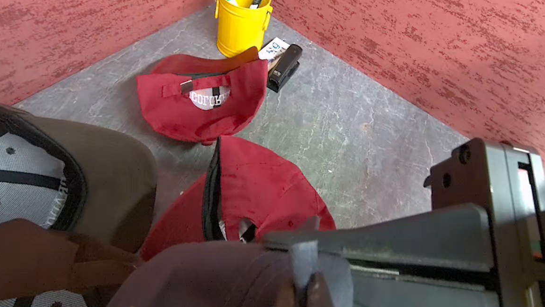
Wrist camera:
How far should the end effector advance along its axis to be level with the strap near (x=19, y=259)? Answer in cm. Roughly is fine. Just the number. 10
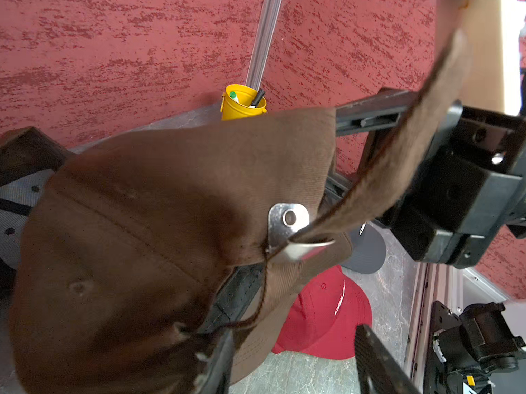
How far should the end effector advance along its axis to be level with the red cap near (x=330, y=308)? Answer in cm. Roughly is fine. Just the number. 17
